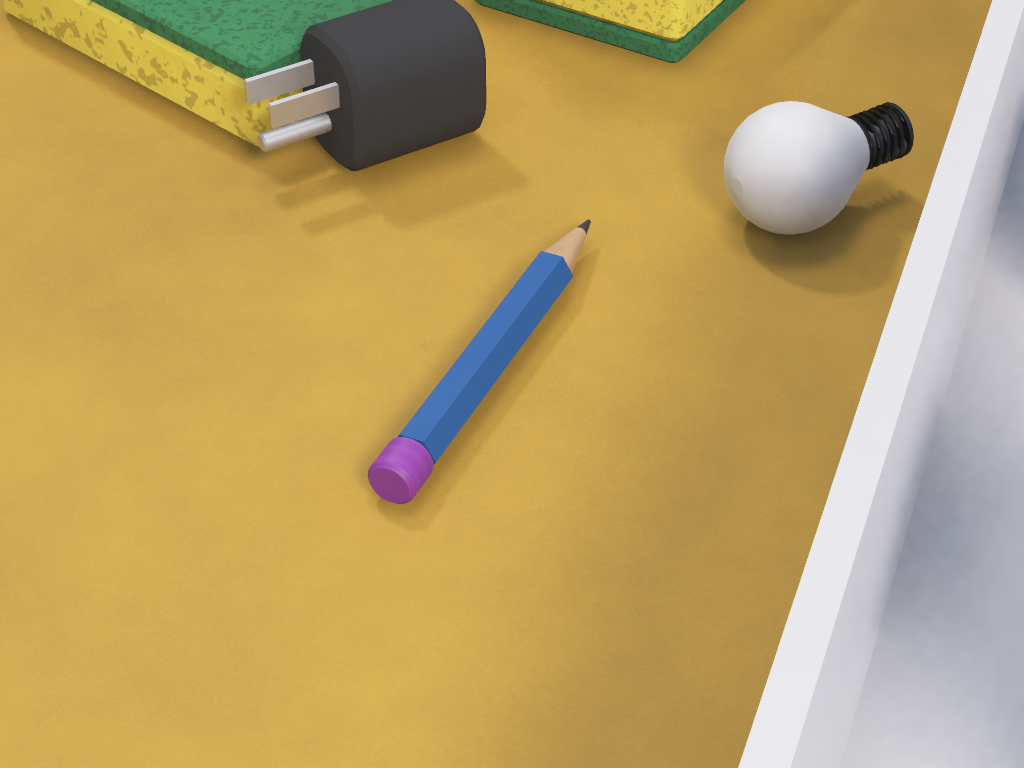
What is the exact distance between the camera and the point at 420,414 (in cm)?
43.7

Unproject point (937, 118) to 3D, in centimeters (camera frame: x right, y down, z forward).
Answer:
(10.9, -6.8, 54.4)

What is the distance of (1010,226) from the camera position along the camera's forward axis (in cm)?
50.1

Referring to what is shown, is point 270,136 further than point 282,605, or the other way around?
point 270,136

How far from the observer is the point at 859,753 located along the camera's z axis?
14.78 inches

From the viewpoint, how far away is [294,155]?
0.530m

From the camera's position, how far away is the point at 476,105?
0.524 metres

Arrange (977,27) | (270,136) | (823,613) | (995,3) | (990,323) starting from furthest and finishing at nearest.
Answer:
1. (977,27)
2. (270,136)
3. (990,323)
4. (995,3)
5. (823,613)

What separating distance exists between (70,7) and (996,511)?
281 mm

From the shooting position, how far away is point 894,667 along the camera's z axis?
1.284ft

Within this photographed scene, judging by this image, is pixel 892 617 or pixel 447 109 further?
pixel 447 109

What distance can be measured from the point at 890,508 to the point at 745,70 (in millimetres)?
226

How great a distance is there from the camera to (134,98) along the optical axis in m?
0.551

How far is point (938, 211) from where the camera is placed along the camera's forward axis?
0.379 m

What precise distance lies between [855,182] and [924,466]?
89 millimetres

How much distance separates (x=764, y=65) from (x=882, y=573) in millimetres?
222

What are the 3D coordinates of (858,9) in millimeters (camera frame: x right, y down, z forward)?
(96, -104, 587)
